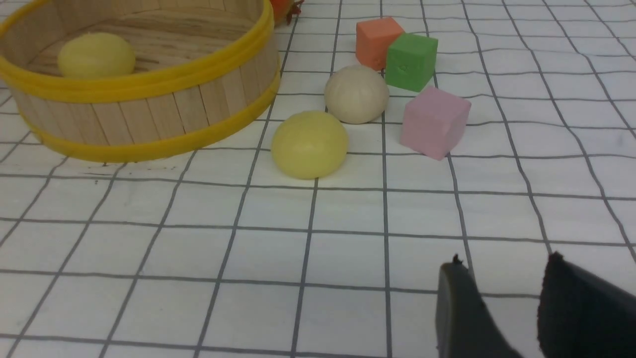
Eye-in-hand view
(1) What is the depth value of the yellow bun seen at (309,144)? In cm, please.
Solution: About 31.9 cm.
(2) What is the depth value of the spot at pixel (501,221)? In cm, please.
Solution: About 30.2 cm.
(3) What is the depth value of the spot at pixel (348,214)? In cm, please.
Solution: About 31.6 cm.
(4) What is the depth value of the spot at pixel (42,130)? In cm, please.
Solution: About 36.4 cm.
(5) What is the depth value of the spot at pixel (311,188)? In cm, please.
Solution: About 33.6 cm.
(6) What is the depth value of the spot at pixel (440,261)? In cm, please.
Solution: About 28.2 cm.
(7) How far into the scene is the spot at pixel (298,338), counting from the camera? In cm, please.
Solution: About 25.1 cm.
